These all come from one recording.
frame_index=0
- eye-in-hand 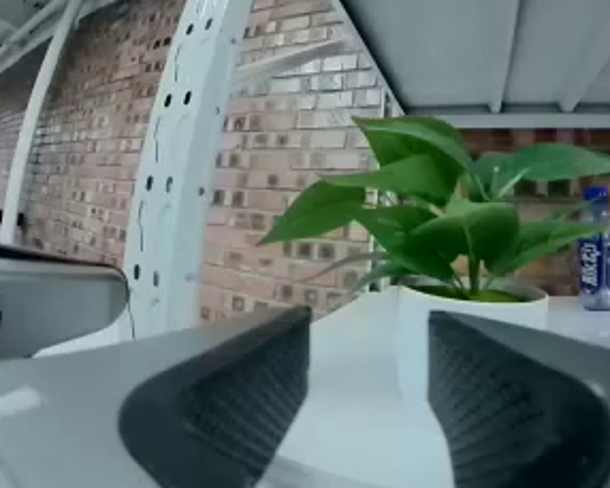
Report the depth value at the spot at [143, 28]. It's about 130.8 centimeters away.
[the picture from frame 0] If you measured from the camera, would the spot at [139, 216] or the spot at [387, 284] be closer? Pretty sure it's the spot at [139, 216].
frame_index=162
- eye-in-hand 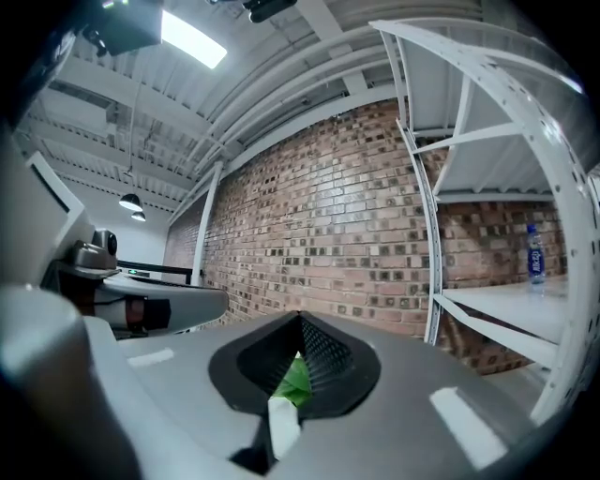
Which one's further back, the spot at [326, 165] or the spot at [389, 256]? The spot at [326, 165] is further.
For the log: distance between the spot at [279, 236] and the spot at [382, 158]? About 81.7 centimeters.
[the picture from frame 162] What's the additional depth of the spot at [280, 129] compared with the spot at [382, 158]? By about 62.9 centimeters.
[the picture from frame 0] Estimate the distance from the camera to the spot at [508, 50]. Roughly 33.6 centimeters.
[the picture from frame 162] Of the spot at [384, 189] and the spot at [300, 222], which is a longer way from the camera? The spot at [300, 222], by depth.
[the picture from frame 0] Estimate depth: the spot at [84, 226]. Roughly 140.6 centimeters from the viewpoint.
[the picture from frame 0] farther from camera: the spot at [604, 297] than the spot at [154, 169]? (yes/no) Yes.
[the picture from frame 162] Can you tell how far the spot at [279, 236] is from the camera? Roughly 98.6 centimeters.
